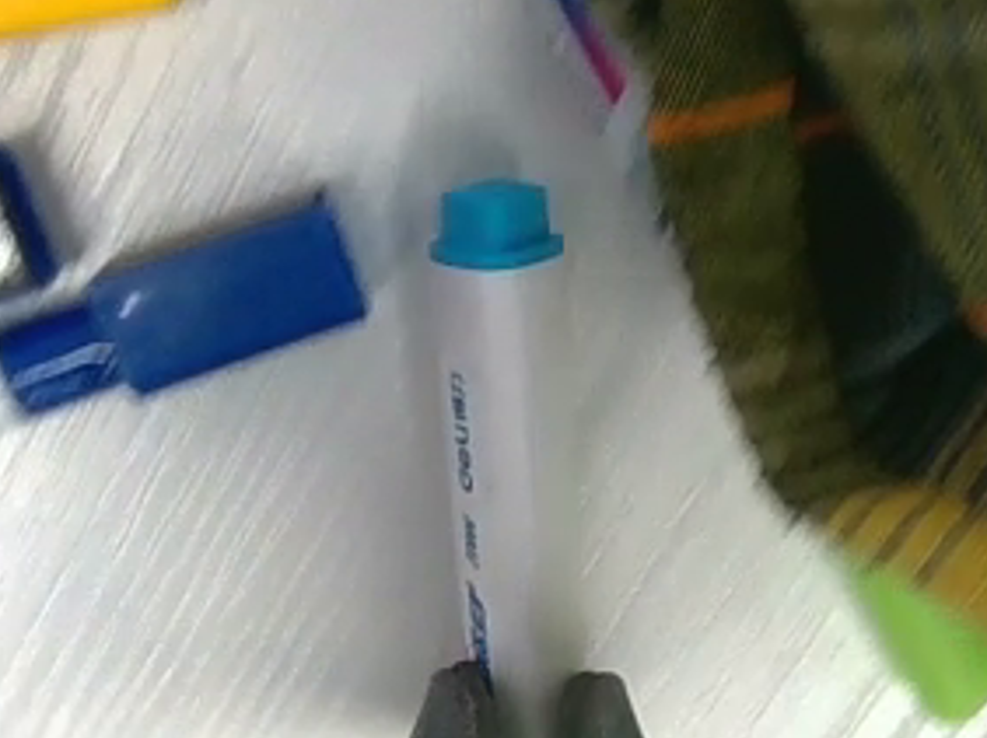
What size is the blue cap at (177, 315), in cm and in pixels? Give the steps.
Real size ~ 3.3 cm
Endpoints: (4, 377), (347, 256)
Size in pixels = sqrt((347 - 4)**2 + (377 - 256)**2) = 364 px
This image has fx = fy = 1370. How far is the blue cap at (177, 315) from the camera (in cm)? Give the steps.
Depth = focal length * real size / size in pixels = 1370 * 3.3 / 364 = 12.4 cm
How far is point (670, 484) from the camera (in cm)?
14.5
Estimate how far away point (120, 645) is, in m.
0.141
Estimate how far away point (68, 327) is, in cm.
12.1
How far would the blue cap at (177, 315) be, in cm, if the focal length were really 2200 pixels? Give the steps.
Depth = focal length * real size / size in pixels = 2200 * 3.3 / 364 = 19.9 cm
